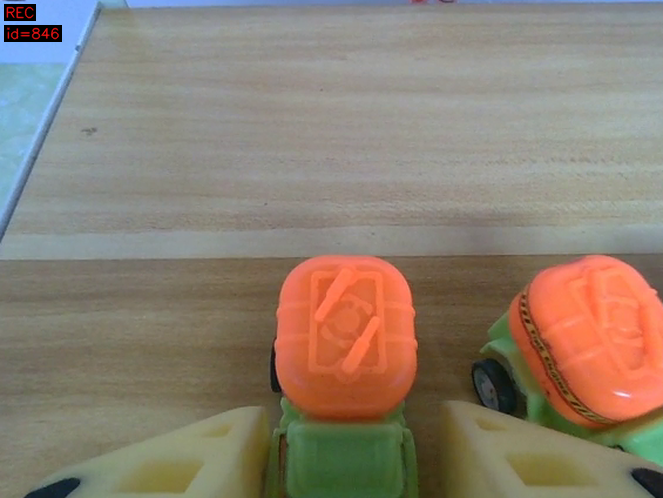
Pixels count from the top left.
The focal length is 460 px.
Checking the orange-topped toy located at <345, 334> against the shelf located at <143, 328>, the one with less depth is the orange-topped toy.
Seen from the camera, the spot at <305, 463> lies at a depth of 77 millimetres.
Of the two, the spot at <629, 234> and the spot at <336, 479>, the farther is the spot at <629, 234>.
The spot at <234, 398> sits 109 millimetres from the camera.
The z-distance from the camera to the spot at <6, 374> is 114 millimetres.
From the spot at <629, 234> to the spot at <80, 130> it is 176 millimetres.
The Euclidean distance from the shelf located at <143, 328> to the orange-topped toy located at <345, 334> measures 64 millimetres.
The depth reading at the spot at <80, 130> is 154 millimetres.
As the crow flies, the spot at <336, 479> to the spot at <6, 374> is 89 millimetres.
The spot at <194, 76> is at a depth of 166 millimetres.
